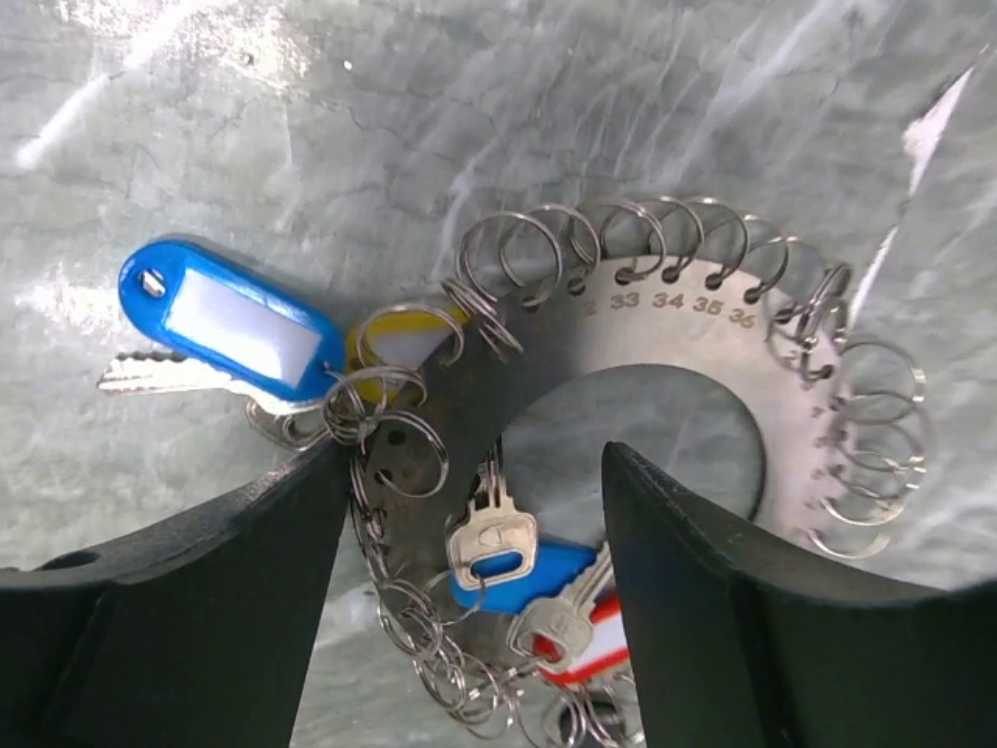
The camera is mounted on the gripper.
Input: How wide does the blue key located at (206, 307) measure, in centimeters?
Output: 2.2 cm
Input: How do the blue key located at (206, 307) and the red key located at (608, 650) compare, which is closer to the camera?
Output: The blue key
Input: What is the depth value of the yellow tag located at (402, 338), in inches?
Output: 5.6 in
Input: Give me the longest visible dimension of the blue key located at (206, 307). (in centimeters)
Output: 4.7 cm
